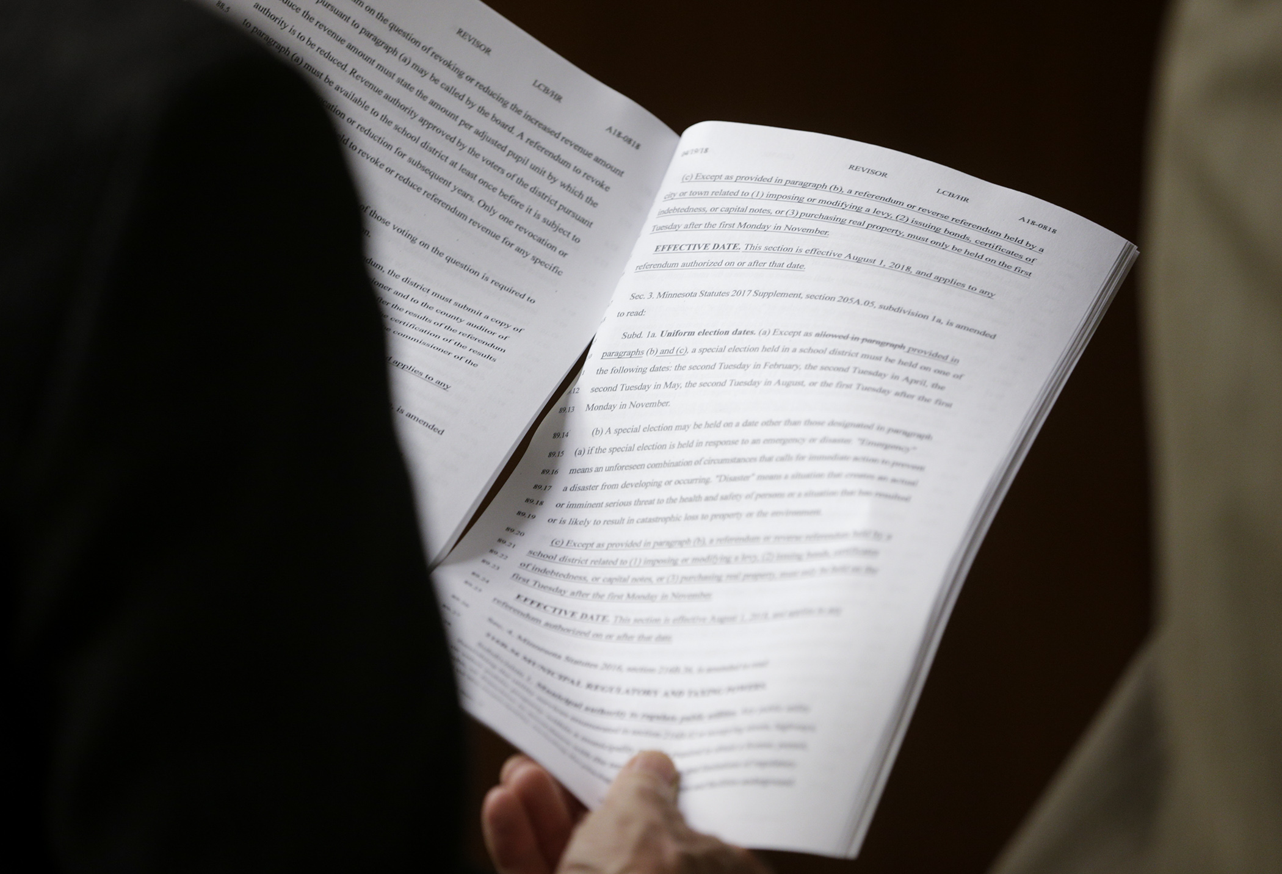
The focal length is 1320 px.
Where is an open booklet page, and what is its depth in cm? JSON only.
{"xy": [773, 477], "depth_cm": 46.8}
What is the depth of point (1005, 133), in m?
0.60
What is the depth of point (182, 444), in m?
0.28
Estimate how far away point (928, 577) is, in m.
0.44
